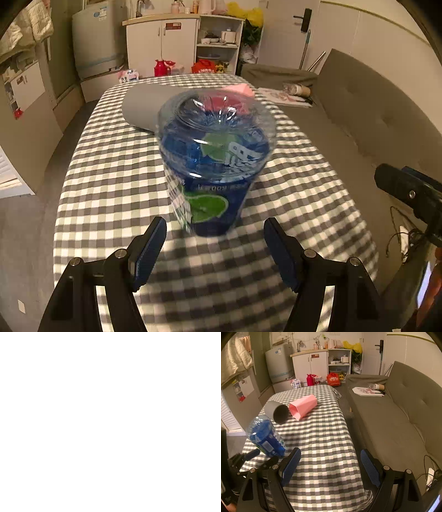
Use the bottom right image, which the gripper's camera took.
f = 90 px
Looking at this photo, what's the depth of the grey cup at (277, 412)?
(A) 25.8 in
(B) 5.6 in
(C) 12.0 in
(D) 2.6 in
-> C
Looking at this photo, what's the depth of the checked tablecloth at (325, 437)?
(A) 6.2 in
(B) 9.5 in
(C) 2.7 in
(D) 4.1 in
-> B
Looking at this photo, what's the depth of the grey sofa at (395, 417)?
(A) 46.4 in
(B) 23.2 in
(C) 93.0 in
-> B
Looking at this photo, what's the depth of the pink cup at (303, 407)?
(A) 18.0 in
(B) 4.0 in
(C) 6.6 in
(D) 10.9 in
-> D
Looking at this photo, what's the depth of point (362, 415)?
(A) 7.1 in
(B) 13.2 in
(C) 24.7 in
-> C
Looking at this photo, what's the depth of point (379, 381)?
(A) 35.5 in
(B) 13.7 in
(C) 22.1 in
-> A
